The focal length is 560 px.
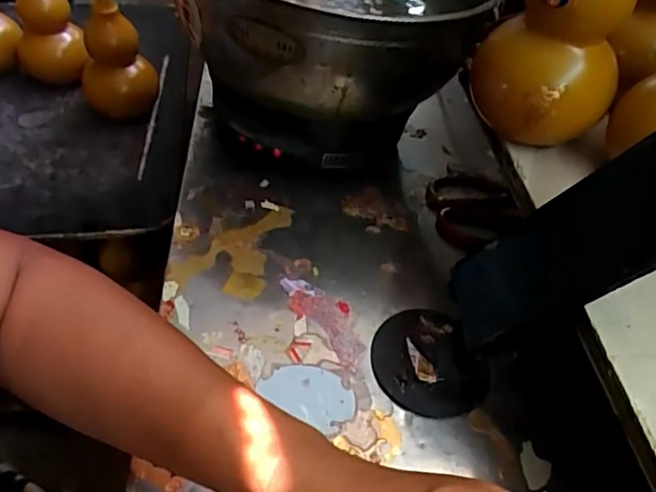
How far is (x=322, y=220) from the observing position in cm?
55.3

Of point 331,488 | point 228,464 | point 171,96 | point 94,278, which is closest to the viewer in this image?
point 331,488

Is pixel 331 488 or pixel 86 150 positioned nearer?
pixel 331 488

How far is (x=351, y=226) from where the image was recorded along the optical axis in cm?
54.5

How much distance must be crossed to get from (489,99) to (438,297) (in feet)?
0.543

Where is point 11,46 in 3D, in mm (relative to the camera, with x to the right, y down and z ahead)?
(-453, -285, 804)

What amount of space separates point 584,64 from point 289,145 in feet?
0.825

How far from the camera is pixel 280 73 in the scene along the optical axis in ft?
1.562

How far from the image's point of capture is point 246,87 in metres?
0.503

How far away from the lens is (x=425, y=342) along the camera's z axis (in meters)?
0.444

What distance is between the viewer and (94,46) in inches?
28.71

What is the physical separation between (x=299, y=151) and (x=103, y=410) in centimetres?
31.3

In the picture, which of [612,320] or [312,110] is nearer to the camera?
[612,320]

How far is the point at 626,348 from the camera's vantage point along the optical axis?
313mm

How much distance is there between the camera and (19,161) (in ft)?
2.355

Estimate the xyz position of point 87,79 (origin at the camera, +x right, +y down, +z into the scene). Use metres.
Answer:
(-0.322, -0.223, 0.754)

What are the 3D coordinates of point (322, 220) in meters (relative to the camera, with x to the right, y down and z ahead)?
(-0.006, -0.025, 0.553)

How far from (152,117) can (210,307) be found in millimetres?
437

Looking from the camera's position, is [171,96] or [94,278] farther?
[171,96]

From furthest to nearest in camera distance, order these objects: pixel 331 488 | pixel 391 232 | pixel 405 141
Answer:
pixel 405 141
pixel 391 232
pixel 331 488

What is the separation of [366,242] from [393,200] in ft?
0.201

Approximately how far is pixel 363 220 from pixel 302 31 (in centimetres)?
19.4

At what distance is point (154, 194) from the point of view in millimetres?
706
